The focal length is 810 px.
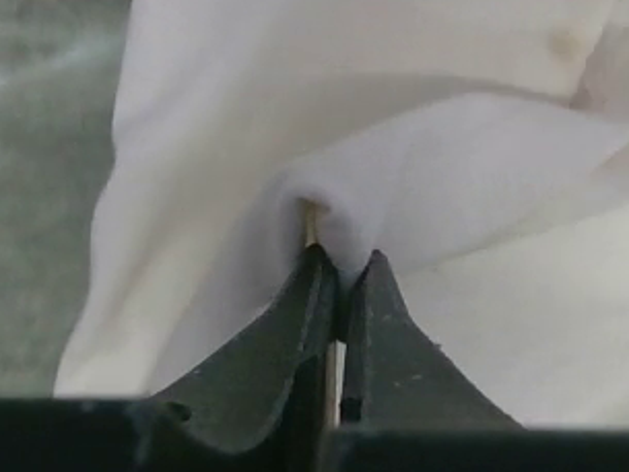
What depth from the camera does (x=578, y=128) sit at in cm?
20.4

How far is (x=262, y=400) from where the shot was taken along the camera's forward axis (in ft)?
0.269

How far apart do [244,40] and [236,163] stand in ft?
0.099

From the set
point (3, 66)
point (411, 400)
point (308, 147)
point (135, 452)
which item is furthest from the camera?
point (308, 147)

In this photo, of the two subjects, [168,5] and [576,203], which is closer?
[168,5]

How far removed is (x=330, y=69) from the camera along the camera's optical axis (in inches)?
7.70

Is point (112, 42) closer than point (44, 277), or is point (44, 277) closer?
point (112, 42)

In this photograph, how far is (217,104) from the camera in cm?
19.1

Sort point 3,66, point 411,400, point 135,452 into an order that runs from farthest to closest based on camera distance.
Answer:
point 3,66 > point 411,400 > point 135,452

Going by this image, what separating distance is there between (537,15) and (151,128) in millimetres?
103

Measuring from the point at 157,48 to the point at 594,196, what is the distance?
119 mm

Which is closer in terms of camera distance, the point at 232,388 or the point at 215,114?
the point at 232,388

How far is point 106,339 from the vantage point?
21.0cm

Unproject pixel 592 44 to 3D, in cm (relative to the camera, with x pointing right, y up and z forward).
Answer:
(7.7, 5.3, 21.3)

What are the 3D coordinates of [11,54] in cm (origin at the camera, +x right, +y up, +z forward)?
(-6.5, 3.9, 17.8)

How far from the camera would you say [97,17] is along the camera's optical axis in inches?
7.06

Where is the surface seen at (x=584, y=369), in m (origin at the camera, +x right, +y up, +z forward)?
(0.078, -0.039, 0.230)

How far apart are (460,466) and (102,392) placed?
0.193 meters

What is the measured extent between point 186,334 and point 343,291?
89 millimetres

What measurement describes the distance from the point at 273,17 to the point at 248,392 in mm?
122

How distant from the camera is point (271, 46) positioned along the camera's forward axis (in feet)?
0.620

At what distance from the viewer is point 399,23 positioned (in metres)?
0.196

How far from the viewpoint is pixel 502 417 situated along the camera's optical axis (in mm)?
77
